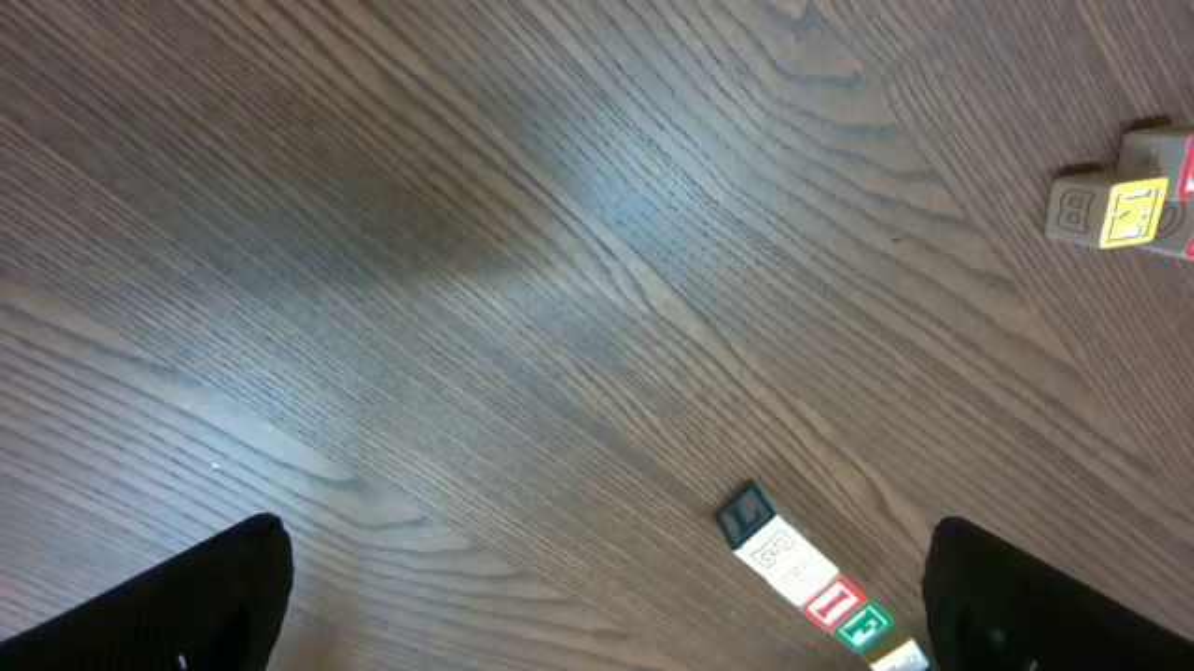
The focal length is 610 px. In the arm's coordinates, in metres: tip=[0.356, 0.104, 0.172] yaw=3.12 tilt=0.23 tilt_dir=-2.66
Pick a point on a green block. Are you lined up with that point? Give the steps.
Green block: at (872, 621)
Spot straight below the gripper: (514, 275)
Gap right in the image ≈ 0.189 m
Gap up in the image ≈ -0.200 m
Image right, in the arm's axes = (cos(yaw), sin(yaw)) = (cos(3.12), sin(3.12)) = (-1.000, 0.022)
Image up, in the arm's axes = (-sin(yaw), cos(yaw)) = (-0.022, -1.000)
Move = gap right × image right + gap up × image up = 0.189 × (-1.000, 0.022) + (-0.200) × (-0.022, -1.000) = (-0.185, 0.204) m
New position = tip + move = (0.356, 0.104) + (-0.185, 0.204) = (0.171, 0.308) m
Distance to move = √((-0.185)² + 0.204²) = 0.275 m
Lined up (within 0.02 m)? 0.275 ≥ 0.02, so no
